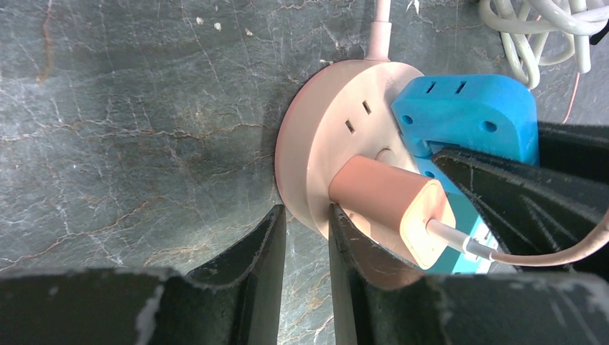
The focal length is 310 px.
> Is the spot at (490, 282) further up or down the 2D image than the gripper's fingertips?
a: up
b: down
b
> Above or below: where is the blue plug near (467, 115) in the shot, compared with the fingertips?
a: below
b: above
b
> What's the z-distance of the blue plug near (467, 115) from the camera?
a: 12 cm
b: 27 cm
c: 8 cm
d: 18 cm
a
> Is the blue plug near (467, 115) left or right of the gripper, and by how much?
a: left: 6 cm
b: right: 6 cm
b
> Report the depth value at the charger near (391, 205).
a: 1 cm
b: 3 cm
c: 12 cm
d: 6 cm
c
